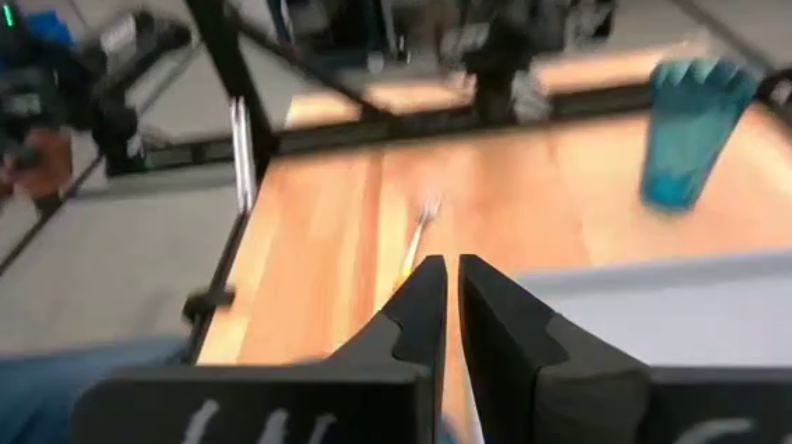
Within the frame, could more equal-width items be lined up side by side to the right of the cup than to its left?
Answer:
no
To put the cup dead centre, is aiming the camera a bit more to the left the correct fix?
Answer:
no
